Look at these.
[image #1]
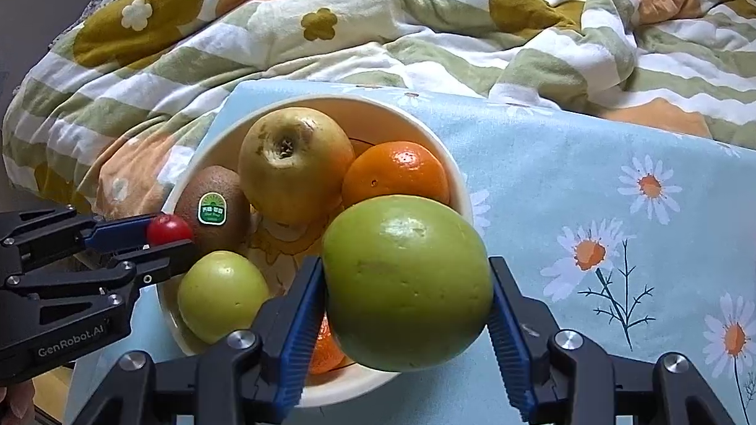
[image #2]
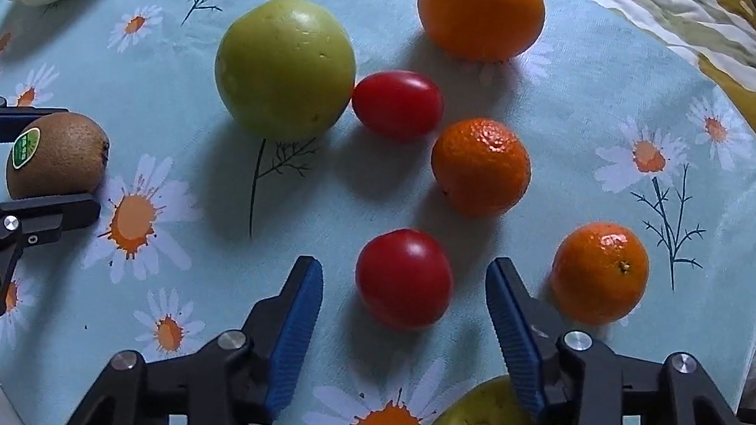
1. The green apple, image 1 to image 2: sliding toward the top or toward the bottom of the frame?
toward the top
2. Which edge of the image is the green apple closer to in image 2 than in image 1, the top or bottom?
top
